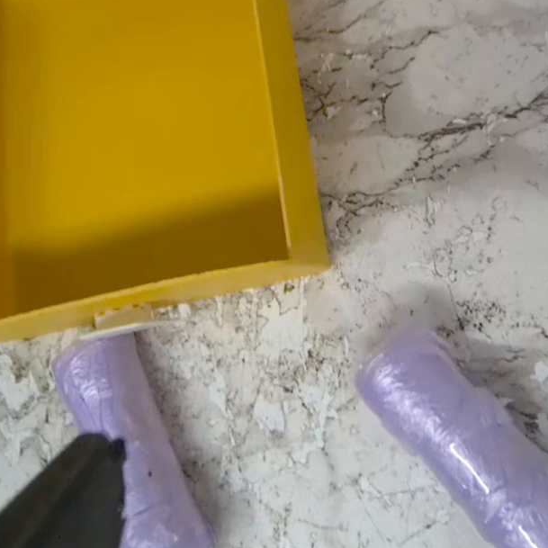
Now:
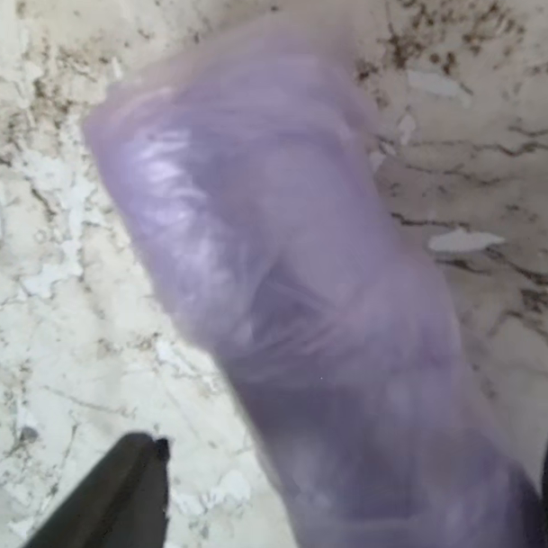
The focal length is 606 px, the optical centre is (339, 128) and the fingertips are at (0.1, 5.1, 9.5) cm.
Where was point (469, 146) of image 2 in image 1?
[493, 359]
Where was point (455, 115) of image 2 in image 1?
[485, 347]
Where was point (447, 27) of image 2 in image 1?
[477, 313]
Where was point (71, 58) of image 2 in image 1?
[326, 339]
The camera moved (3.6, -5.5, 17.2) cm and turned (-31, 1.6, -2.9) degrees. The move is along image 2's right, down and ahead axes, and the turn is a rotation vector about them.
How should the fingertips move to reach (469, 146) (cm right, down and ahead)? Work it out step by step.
Same point in image 1: (493, 359)
Lens distortion: small, but non-square pixels can throw off triangulation
Depth: about 10.0 cm
Right of the camera = (x - centre x) * depth / focal length = (469 - 339) * 10.0 / 606 = 2.1 cm
Down from the camera = (y - centre y) * depth / focal length = (146 - 128) * 10.0 / 606 = 0.3 cm
Offset = (right, down, depth) - fingertips = (2.1, 0.3, 10.0) - (0.1, 5.1, 9.5) = (2.0, -4.8, 0.5) cm
Is that point where the fingertips would close? no
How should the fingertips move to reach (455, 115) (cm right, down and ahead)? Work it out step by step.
Same point in image 1: (485, 347)
Lens distortion: small, but non-square pixels can throw off triangulation
Depth: about 10.0 cm
Right of the camera = (x - centre x) * depth / focal length = (455 - 339) * 10.0 / 606 = 1.9 cm
Down from the camera = (y - centre y) * depth / focal length = (115 - 128) * 10.0 / 606 = -0.2 cm
Offset = (right, down, depth) - fingertips = (1.9, -0.2, 10.0) - (0.1, 5.1, 9.5) = (1.8, -5.3, 0.5) cm
Is that point where the fingertips would close? no
